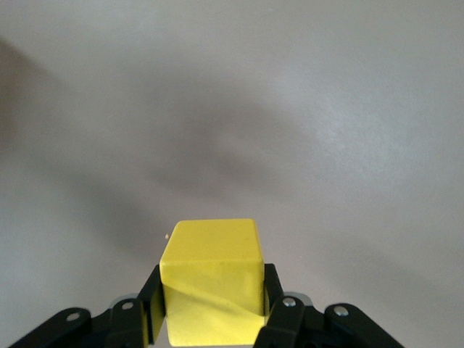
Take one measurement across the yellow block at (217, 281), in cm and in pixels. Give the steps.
Real size ≈ 4.8 cm
Opposite edges: (163, 283), (263, 281)
Size in pixels = √((263 − 163)² + (283 − 281)²) = 100 px
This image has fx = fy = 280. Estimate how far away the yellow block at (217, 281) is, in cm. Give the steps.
Distance = focal length × real size / size in pixels = 280 × 4.8 / 100 = 13.4 cm
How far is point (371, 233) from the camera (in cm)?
33.0
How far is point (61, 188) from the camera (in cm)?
39.3
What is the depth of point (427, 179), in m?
0.305
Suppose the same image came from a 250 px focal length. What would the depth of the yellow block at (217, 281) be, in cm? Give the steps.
Distance = focal length × real size / size in pixels = 250 × 4.8 / 100 = 12.0 cm
